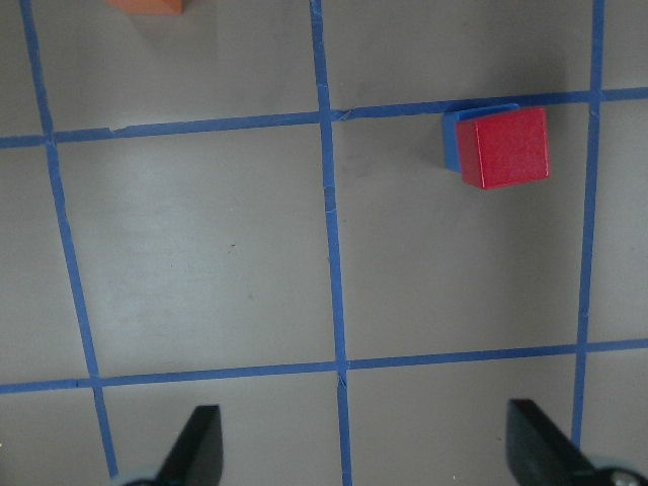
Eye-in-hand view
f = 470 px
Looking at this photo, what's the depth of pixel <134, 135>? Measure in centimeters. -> About 41.5 cm.
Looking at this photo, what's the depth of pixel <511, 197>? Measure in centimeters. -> About 43.1 cm.
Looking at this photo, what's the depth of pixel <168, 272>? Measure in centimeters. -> About 44.4 cm.
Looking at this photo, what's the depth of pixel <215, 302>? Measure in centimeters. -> About 45.1 cm.
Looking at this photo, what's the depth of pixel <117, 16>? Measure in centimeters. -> About 39.3 cm.
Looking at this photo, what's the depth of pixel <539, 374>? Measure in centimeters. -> About 47.1 cm.
